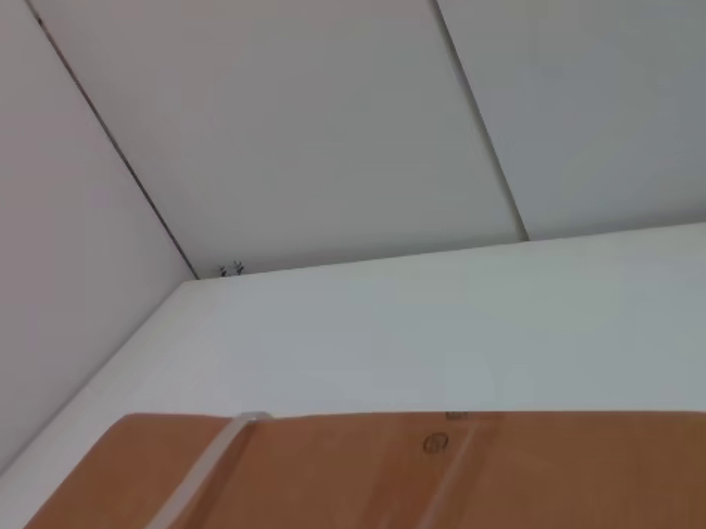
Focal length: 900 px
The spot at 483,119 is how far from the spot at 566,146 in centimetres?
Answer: 6.9 centimeters or so.
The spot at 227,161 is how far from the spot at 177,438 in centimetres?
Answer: 43.5 centimeters or so.
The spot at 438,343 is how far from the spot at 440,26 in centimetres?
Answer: 23.8 centimeters or so.
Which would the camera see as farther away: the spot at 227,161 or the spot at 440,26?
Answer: The spot at 227,161 is deeper.
